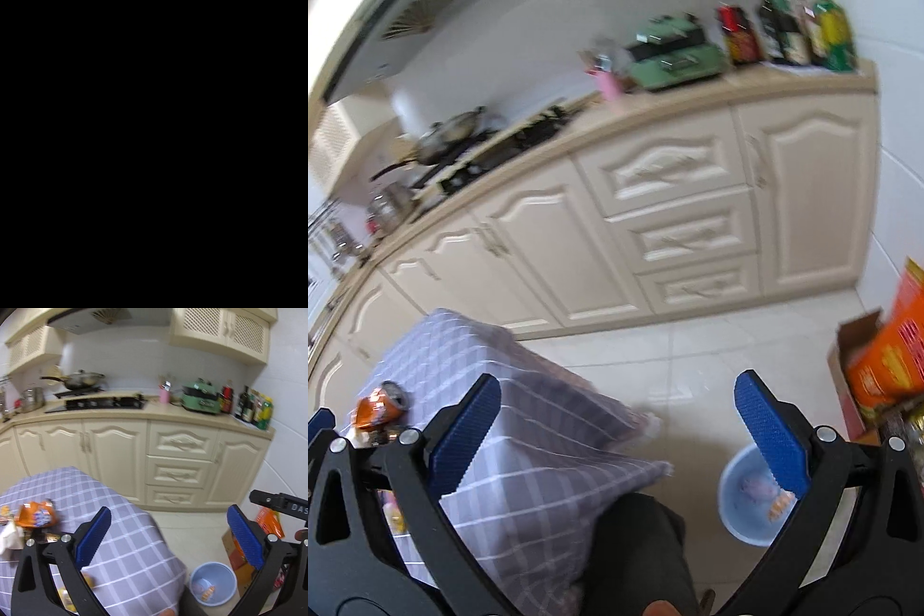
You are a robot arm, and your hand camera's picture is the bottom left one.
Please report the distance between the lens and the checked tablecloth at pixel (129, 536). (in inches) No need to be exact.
10 inches.
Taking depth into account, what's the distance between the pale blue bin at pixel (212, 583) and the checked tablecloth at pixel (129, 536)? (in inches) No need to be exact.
31 inches.
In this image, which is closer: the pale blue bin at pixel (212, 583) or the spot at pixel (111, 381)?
The pale blue bin at pixel (212, 583).
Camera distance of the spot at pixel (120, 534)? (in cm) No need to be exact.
25 centimetres.
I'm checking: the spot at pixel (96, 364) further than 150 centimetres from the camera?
Nope.
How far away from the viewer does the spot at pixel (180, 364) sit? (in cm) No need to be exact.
104 centimetres.
